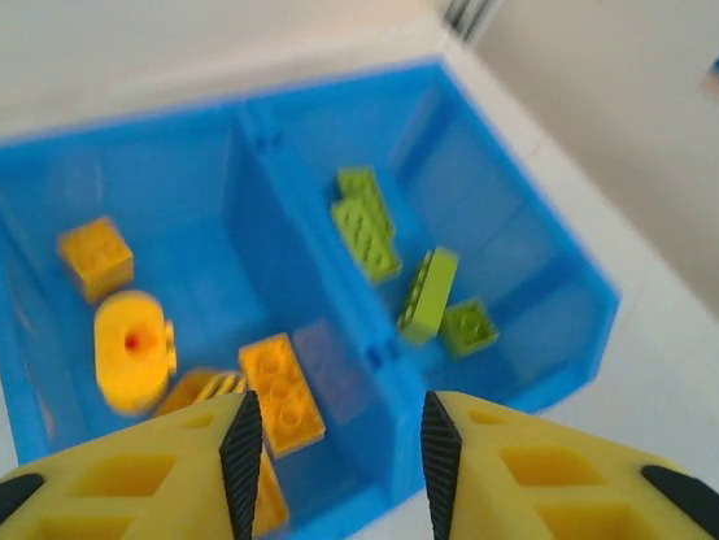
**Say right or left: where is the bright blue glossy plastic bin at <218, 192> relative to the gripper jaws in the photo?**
Left.

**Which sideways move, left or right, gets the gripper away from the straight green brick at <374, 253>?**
Left.

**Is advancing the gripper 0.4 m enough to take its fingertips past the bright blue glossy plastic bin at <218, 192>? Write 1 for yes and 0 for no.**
1

